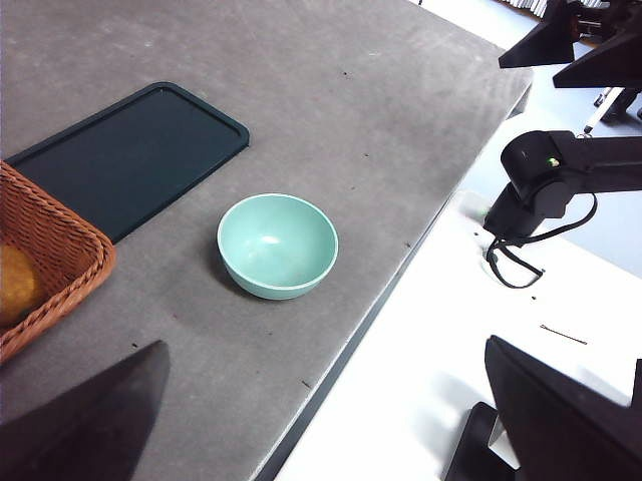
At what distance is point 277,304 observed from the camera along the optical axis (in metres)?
0.468

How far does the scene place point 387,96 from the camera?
2.442 feet

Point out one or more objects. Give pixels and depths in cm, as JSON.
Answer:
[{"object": "bowl", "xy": [278, 244], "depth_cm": 51.1}]

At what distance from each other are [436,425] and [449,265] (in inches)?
7.57

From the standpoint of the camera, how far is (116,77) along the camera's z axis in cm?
63.1

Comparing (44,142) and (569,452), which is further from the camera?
(44,142)

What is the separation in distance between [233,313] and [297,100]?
37.2 cm

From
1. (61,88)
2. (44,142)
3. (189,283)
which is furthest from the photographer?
(61,88)

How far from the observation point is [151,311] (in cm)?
43.5

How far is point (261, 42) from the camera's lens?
764 millimetres

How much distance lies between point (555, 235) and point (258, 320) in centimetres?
40.3

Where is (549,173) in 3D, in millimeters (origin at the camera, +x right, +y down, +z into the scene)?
(230, -70, 478)

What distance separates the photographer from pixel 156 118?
59.4cm

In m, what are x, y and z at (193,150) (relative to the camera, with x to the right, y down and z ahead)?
(-0.170, -0.113, 0.572)

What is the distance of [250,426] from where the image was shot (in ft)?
1.276

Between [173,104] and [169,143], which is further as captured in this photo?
[173,104]

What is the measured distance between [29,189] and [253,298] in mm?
226

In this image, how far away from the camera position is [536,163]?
483 mm
